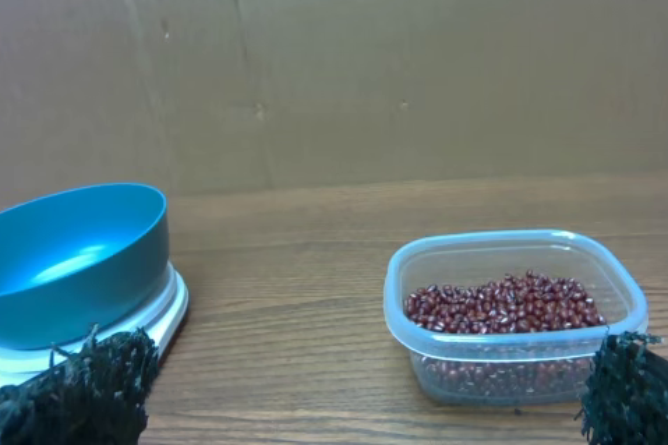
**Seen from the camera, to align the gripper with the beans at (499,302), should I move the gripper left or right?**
right

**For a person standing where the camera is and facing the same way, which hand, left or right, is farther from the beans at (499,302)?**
left

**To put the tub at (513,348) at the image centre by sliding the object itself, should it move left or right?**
left

